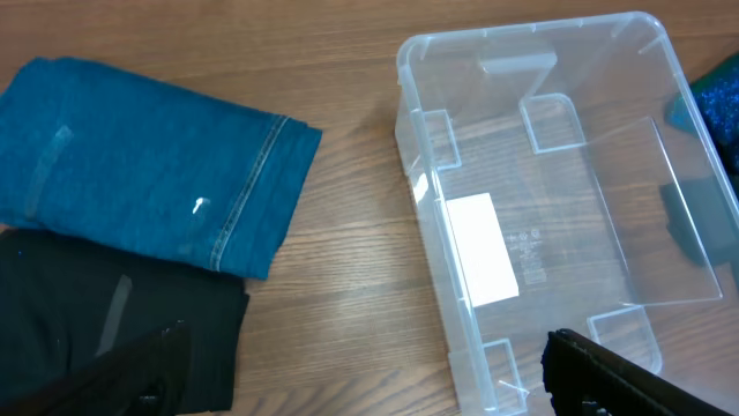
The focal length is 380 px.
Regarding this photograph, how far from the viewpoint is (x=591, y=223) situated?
0.46 meters

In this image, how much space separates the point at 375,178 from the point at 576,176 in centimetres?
25.7

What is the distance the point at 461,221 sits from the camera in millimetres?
444

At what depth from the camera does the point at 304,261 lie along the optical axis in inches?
16.33

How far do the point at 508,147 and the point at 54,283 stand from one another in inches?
19.94

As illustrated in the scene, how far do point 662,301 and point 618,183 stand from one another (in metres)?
0.14

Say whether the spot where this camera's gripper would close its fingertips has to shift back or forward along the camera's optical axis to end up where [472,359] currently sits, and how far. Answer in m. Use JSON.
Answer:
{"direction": "forward", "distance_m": 0.188}

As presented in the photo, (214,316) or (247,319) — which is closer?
(214,316)

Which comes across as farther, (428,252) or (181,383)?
(428,252)

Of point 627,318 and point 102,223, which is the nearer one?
point 102,223

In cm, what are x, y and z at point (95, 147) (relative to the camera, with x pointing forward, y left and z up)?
(36.0, 26.8, 6.0)

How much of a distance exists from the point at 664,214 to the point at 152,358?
475 mm

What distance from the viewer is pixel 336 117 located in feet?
1.51

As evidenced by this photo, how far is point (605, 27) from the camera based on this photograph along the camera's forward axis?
37.0 centimetres

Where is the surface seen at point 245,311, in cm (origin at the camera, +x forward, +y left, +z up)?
(38.0, 12.8, -10.4)

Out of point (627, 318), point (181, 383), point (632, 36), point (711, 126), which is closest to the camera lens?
point (181, 383)

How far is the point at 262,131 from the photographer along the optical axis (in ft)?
1.31

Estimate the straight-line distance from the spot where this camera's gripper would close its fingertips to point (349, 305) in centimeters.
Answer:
32.2

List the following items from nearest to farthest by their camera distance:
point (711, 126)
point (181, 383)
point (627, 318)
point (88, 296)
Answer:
point (181, 383) → point (88, 296) → point (627, 318) → point (711, 126)

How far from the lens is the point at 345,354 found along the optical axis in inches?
15.64

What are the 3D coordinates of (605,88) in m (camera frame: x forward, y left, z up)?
(0.441, -0.278, 0.143)

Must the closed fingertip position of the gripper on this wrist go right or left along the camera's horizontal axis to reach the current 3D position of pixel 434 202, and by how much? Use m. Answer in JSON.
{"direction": "right", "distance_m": 0.053}

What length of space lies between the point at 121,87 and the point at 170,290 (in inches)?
8.57

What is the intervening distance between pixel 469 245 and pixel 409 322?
11.3 cm

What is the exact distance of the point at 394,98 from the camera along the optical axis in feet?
1.56

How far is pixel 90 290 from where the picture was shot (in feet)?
1.13

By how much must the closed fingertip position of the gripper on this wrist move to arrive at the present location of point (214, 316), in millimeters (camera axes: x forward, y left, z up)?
(262, 149, -69)
